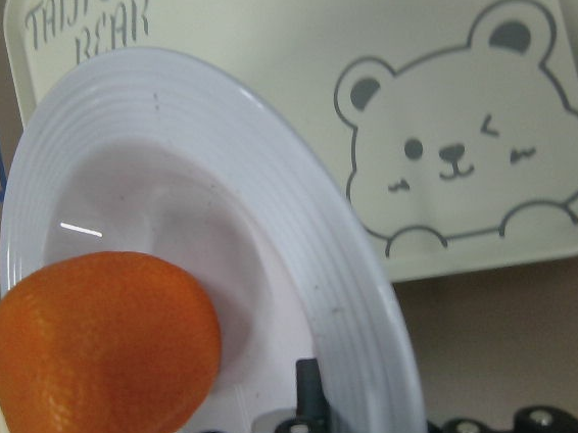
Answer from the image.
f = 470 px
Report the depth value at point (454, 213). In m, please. 0.225 m
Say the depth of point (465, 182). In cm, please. 22.1 cm
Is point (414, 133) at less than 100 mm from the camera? nope
